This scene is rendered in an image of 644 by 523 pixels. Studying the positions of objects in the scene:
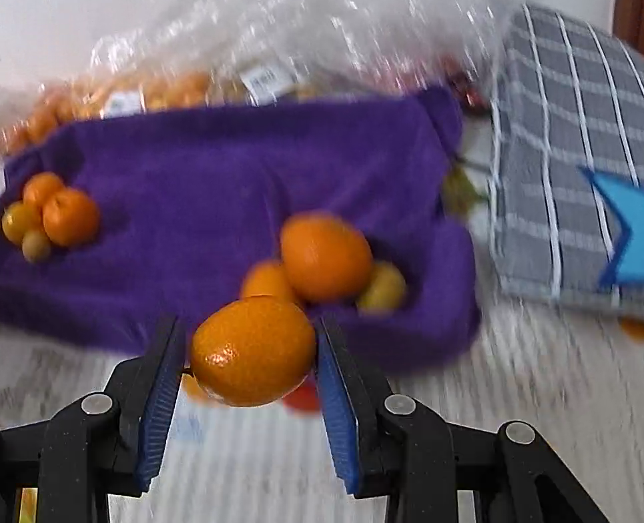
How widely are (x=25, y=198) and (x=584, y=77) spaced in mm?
486

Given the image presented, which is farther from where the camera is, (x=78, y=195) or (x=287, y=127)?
(x=287, y=127)

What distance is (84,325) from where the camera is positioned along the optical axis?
0.189 m

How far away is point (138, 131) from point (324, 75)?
174mm

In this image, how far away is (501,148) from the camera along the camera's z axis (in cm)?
26.4

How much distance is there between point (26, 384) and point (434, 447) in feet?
0.732

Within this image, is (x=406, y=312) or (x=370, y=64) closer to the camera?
(x=406, y=312)

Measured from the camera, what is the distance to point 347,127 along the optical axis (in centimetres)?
30.6

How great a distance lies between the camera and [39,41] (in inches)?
15.29

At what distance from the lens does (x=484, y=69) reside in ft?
0.958

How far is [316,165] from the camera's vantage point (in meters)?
0.298

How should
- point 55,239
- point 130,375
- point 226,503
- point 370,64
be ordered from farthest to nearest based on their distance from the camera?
point 370,64 → point 55,239 → point 226,503 → point 130,375

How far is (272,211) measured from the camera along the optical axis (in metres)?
0.261

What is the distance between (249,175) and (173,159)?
0.081 m

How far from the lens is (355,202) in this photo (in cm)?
26.3

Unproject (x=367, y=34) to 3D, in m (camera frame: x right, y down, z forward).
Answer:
(0.049, -0.204, 0.334)

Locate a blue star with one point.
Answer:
(628, 195)

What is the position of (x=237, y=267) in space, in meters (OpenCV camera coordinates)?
(-0.049, 0.004, 0.235)
